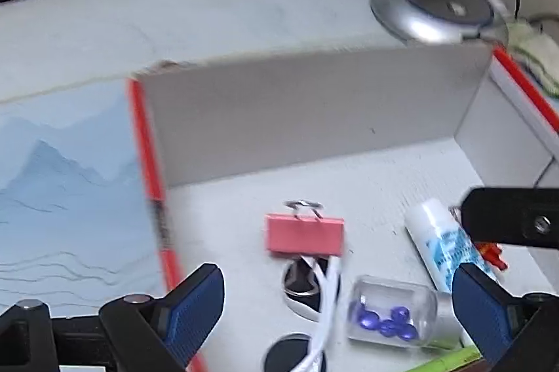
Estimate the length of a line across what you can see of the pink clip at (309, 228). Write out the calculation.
Actual size ~ 5.0 cm
Edge pixels: (266, 227), (342, 229)
Size in the image = sqrt((342 - 266)**2 + (229 - 227)**2) = 76 px
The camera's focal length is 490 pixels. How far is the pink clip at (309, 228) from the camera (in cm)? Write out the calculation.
Distance from the camera = focal length * actual size / size in the image = 490 * 5.0 / 76 = 32.2 cm
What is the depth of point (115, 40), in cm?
45.3
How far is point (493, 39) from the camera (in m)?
0.554
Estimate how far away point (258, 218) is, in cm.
34.8
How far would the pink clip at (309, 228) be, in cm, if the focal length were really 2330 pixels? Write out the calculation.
Distance from the camera = focal length * actual size / size in the image = 2330 * 5.0 / 76 = 153.3 cm
